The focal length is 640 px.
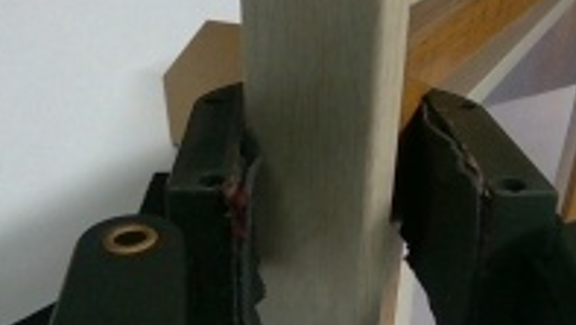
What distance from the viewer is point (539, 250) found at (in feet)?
0.245

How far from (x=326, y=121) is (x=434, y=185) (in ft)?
0.056

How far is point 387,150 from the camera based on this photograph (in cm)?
8.5

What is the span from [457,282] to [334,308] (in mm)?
23

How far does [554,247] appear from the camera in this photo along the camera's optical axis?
7.2 cm

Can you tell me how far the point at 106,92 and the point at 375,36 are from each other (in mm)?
248

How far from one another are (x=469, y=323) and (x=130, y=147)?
22.8 cm

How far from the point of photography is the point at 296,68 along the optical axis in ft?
0.280

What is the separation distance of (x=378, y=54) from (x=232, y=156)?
2.3 centimetres

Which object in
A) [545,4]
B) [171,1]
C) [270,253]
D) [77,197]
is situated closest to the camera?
[270,253]

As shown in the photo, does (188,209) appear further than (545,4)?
No

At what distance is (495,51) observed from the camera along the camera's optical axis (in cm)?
15.1

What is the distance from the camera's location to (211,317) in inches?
3.13

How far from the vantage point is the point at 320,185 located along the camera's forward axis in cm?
9.0

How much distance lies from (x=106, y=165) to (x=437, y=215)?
0.703 feet

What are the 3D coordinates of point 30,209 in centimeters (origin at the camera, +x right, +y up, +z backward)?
(-10.1, -1.8, -24.9)

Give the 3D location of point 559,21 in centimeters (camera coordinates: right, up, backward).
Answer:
(8.5, 4.4, -19.7)

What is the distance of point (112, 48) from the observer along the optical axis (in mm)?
325

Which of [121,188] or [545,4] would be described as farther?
[121,188]

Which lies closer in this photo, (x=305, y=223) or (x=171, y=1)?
(x=305, y=223)

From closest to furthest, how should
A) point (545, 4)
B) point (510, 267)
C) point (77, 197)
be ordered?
point (510, 267) < point (545, 4) < point (77, 197)

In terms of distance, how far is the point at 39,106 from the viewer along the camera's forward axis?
0.930ft

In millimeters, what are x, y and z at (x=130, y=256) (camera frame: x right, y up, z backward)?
(-17, -10, -68)
